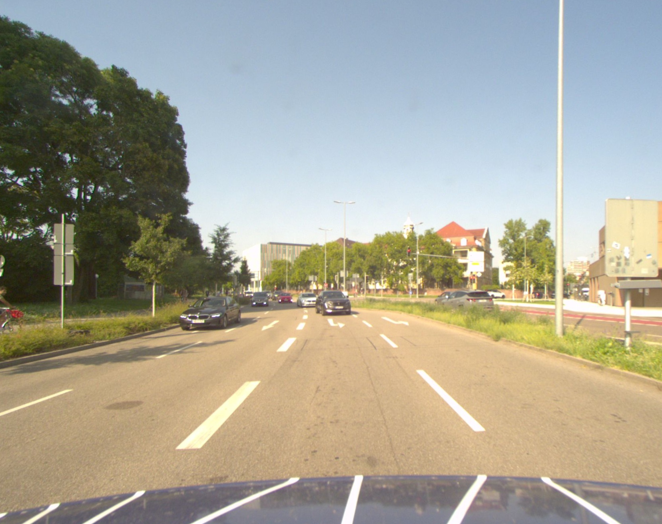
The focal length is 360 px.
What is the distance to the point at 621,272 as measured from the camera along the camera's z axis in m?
7.04

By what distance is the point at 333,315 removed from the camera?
24002 millimetres

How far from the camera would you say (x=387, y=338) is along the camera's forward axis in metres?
12.4

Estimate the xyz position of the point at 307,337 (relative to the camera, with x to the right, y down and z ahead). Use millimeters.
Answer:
(-827, 2794, 13203)

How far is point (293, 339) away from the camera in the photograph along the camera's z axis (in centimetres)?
1282

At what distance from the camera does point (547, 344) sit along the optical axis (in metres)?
7.89

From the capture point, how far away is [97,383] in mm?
7388

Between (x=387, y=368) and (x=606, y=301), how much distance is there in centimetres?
3140

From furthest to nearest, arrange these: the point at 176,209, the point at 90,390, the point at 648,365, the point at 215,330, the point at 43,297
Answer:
1. the point at 43,297
2. the point at 176,209
3. the point at 215,330
4. the point at 90,390
5. the point at 648,365

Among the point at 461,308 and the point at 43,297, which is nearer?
the point at 461,308

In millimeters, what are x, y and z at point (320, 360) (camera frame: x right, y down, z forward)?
(-238, 2413, 8717)

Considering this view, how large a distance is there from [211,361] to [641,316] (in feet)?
78.7

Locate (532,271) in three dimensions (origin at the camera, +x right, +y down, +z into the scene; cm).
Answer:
(2330, 115, 4038)

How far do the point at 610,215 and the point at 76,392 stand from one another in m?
10.8

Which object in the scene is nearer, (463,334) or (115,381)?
(115,381)

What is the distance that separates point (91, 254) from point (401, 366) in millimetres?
24591

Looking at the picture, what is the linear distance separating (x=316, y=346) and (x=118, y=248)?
65.5 ft

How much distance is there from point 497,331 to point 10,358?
41.3 ft

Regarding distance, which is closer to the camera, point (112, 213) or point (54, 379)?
point (54, 379)

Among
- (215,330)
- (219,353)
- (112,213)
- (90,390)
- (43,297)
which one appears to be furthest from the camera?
(43,297)

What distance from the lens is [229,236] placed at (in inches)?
1159

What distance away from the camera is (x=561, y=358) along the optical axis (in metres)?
7.20

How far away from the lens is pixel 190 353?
10.6 m
